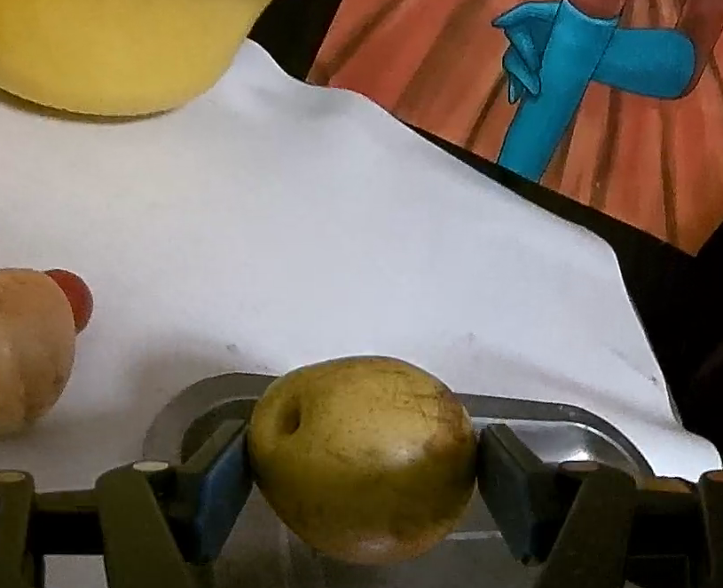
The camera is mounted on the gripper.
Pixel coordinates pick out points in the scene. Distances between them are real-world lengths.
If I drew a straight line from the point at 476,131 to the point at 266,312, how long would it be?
545 mm
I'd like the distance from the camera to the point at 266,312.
269 mm
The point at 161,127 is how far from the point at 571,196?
593 mm
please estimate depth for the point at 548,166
772 mm
